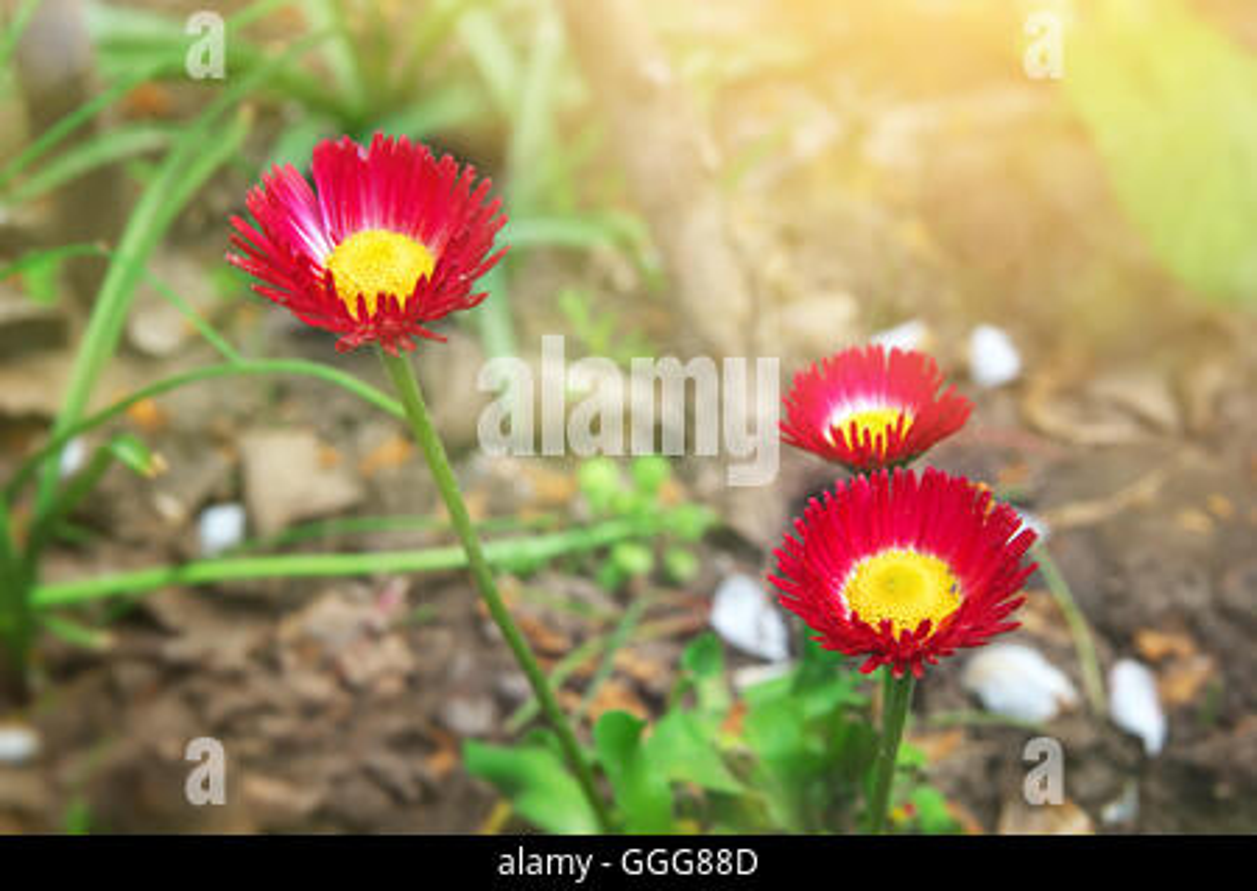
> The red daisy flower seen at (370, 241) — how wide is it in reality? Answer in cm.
approximately 3.5cm
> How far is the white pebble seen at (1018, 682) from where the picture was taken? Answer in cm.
approximately 30.2cm
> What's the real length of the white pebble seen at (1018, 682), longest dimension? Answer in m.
approximately 0.022m
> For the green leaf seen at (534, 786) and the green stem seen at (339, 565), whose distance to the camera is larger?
the green stem
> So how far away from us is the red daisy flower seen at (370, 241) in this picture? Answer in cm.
approximately 21.1cm
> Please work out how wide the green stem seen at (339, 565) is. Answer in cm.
approximately 0.5cm
